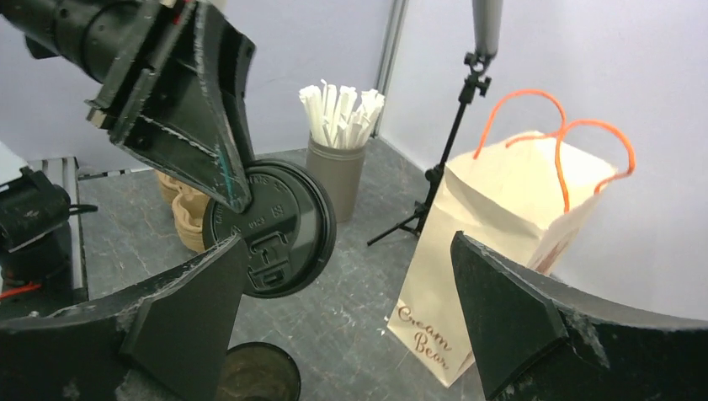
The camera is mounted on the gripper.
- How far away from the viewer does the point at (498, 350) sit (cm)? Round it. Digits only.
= 10
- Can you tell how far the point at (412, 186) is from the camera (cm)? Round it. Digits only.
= 85
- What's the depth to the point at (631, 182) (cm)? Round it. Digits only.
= 57
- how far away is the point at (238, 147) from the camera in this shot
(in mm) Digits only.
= 246
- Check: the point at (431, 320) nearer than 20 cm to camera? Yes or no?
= no
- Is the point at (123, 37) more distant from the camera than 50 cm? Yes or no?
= no
